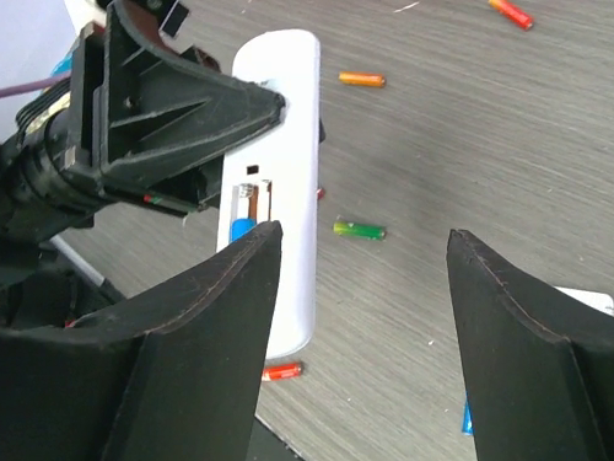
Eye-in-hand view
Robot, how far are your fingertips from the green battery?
9.7 inches

